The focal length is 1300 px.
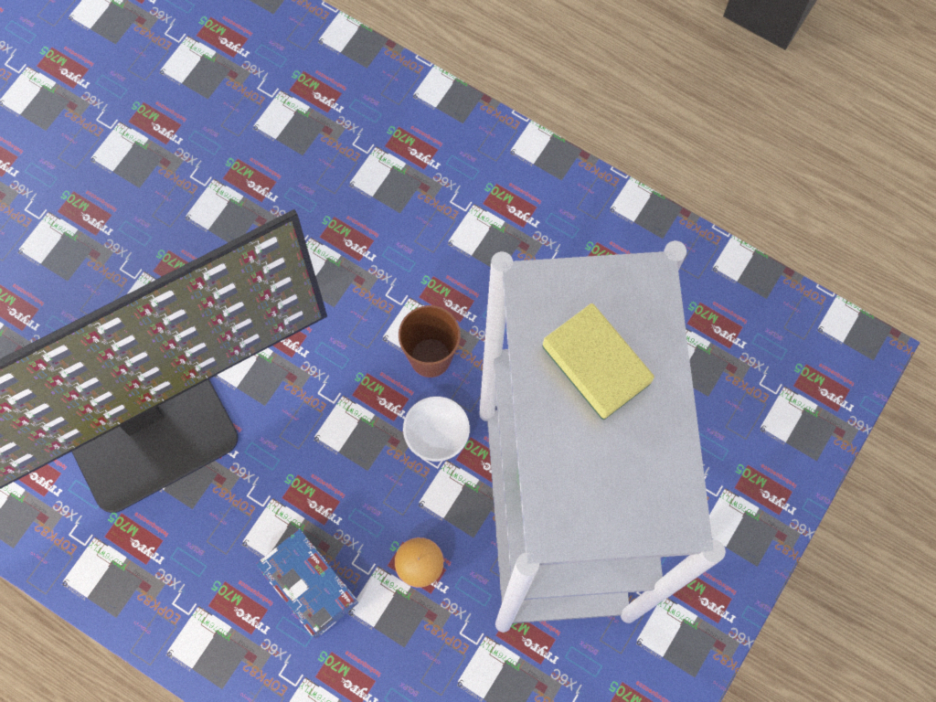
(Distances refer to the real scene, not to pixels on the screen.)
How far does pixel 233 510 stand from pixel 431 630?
0.329 meters

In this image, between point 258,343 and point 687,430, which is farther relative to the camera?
point 258,343

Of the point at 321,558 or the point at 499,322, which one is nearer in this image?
the point at 499,322

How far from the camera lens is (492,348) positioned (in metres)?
1.546

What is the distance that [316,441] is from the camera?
6.158ft

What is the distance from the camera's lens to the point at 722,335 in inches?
76.01

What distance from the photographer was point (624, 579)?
4.947 ft

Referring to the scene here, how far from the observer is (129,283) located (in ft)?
6.381

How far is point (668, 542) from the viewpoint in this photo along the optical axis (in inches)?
47.96

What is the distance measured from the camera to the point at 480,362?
75.38 inches

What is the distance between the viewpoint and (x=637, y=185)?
2.001 m

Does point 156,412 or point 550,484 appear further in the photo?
point 156,412

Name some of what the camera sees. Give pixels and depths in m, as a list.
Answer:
- bowl [436, 429]: 1.880 m
- box [307, 583]: 1.756 m

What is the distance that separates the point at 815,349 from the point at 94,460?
1.065m

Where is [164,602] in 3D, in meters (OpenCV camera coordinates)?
(-0.424, 0.351, 1.808)

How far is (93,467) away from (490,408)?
57.4 centimetres

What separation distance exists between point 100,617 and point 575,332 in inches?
35.88

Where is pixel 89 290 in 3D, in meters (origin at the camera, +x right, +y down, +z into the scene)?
(-0.567, -0.091, 1.941)
